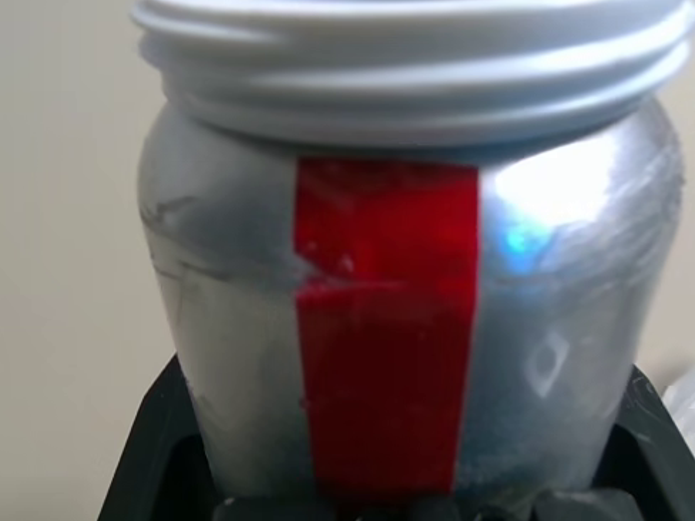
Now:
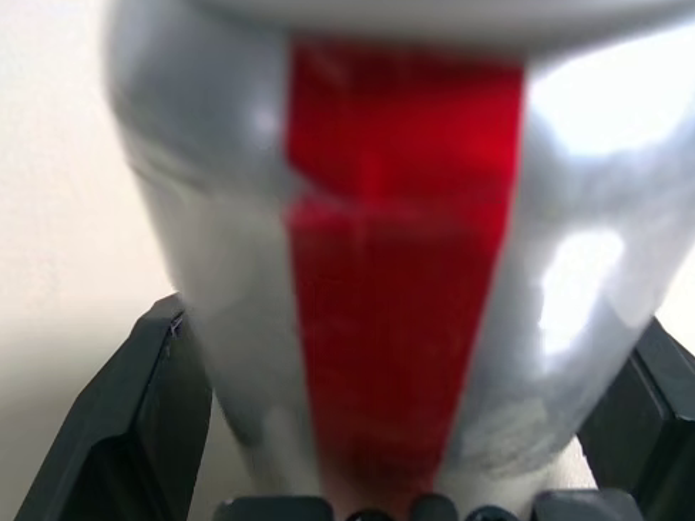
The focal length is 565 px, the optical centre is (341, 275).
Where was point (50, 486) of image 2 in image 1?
on the gripper
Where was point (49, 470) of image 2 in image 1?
on the gripper
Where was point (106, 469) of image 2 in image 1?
on the gripper
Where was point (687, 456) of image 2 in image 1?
on the gripper
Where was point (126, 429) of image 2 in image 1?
on the gripper
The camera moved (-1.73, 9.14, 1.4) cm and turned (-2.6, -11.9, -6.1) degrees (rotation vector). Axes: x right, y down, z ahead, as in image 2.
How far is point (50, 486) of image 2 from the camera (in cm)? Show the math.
Same point in image 1: it moves with the camera, so can't triangulate
Estimated depth ~ 7.2 cm
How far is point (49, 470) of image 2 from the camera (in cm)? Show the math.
Same point in image 1: it moves with the camera, so can't triangulate
Estimated depth ~ 7.4 cm
